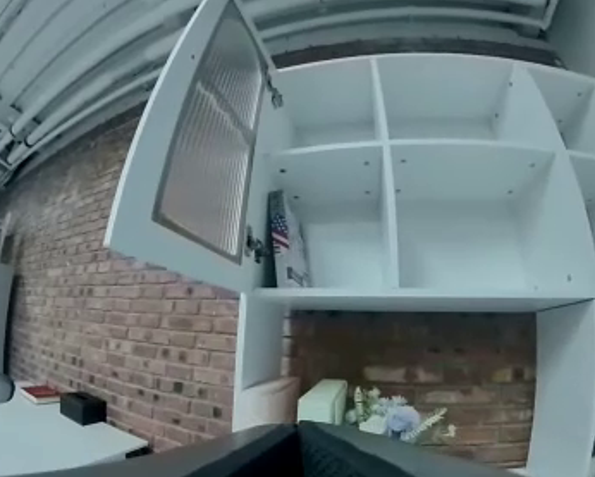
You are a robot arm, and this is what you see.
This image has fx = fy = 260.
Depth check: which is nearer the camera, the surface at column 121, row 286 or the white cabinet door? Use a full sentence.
Of the surface at column 121, row 286 and the white cabinet door, the one in front from the camera's view is the white cabinet door.
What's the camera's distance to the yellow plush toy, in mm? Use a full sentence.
I can't spot any yellow plush toy.
